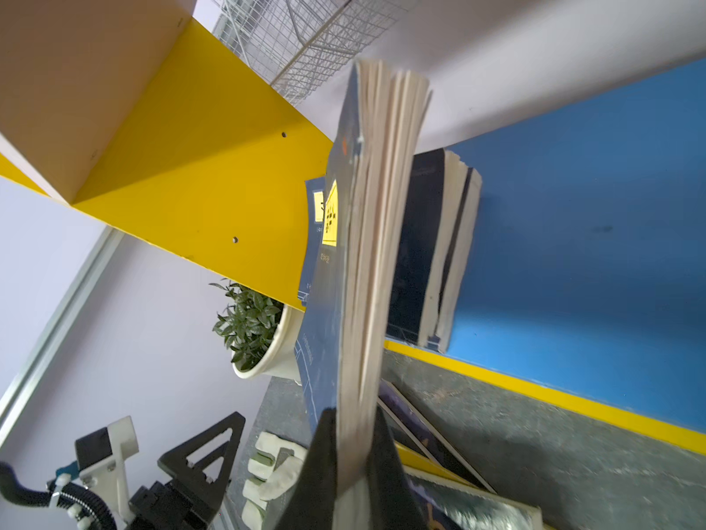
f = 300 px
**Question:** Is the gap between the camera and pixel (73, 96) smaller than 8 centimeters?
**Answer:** No

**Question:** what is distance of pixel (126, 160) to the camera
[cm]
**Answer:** 24.9 centimeters

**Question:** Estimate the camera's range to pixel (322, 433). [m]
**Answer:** 0.080 meters

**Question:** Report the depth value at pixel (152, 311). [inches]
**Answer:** 22.3 inches

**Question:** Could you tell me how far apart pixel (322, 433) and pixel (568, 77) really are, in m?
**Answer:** 0.494 meters

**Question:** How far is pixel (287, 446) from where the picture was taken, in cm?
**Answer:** 53.2 centimeters

